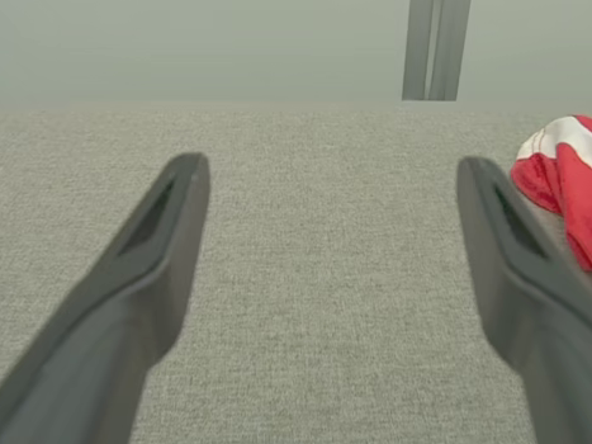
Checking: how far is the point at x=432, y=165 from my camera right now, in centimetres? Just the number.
41.7

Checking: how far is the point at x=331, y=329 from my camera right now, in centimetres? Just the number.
29.5

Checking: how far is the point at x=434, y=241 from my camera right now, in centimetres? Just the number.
34.6

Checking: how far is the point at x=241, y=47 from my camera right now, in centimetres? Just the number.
82.0

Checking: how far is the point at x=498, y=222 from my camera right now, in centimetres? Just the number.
9.0

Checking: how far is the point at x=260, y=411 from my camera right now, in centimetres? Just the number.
26.2

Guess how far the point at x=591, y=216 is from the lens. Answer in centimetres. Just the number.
31.9

